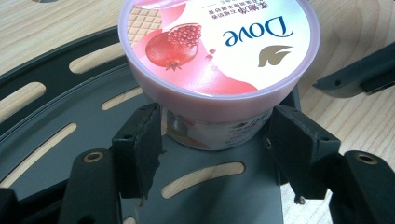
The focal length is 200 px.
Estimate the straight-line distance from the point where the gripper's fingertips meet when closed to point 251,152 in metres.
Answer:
0.042

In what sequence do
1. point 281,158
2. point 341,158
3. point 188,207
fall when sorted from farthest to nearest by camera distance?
1. point 188,207
2. point 281,158
3. point 341,158

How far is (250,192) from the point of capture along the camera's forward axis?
127 mm

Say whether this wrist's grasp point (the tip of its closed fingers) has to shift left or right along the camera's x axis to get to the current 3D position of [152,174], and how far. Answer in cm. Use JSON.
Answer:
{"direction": "left", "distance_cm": 2.8}

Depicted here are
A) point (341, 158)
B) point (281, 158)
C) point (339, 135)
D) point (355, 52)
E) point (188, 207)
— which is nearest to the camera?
point (341, 158)

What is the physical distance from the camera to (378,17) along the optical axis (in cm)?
20.7

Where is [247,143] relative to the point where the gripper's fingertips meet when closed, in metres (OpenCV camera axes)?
(0.025, 0.014, 0.028)

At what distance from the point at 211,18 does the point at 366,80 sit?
3.28 inches

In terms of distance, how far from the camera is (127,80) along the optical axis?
16.4cm

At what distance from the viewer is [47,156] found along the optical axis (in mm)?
137

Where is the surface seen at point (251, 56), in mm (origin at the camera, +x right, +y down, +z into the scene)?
(22, -22, 80)

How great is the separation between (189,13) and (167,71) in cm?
3.6

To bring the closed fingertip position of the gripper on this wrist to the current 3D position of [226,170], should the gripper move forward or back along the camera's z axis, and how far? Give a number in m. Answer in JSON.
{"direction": "forward", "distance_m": 0.020}

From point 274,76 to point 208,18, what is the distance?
43 mm

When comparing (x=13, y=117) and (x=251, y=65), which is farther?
(x=13, y=117)

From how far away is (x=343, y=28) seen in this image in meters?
0.200

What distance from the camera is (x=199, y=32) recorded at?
0.092 m

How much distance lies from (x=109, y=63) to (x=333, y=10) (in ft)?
0.755

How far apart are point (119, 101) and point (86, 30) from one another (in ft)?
0.309

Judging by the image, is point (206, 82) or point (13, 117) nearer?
point (206, 82)

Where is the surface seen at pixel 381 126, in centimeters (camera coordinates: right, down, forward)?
(13.9, 1.1, 15.2)

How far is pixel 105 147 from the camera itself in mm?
140

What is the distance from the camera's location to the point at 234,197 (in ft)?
0.413

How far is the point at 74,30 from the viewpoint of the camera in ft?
0.643

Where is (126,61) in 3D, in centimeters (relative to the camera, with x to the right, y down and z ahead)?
(-5.9, -4.2, 16.7)

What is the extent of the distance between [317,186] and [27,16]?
28.3 cm

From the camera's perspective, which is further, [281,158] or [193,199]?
[193,199]
